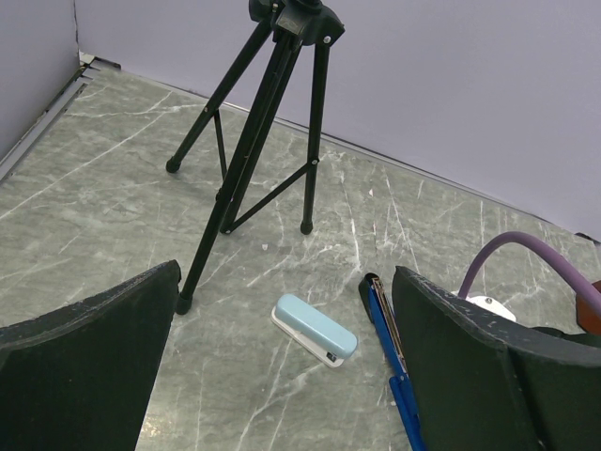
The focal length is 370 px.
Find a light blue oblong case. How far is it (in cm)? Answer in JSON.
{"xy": [315, 329], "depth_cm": 41.9}
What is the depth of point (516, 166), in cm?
75.4
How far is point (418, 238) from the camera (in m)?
0.643
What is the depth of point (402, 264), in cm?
59.2
